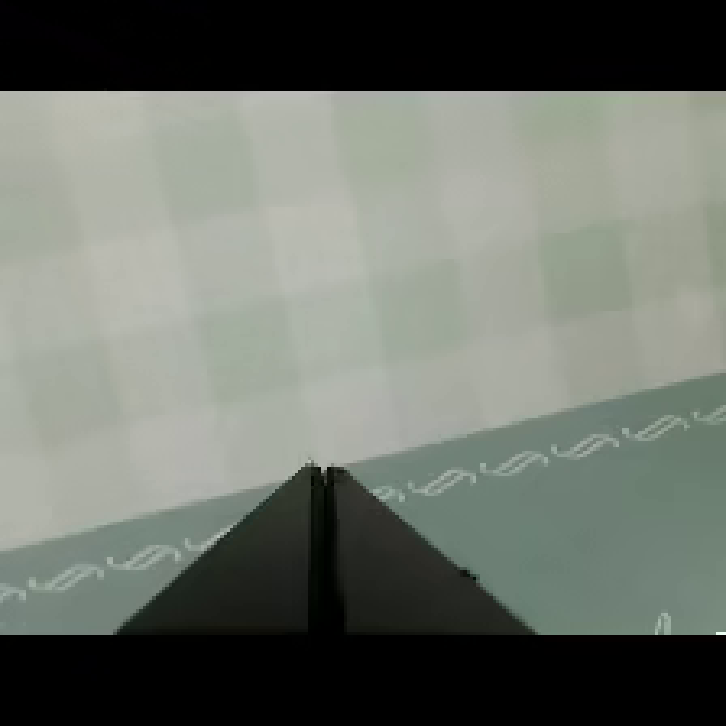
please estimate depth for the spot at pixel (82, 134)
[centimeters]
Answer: 32.5
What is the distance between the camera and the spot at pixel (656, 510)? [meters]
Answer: 0.373
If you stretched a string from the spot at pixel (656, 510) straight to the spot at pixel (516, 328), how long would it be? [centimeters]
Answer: 11.3
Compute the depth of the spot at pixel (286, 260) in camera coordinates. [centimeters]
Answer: 34.1
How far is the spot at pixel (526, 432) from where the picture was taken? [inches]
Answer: 14.2
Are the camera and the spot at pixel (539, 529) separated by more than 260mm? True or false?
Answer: True
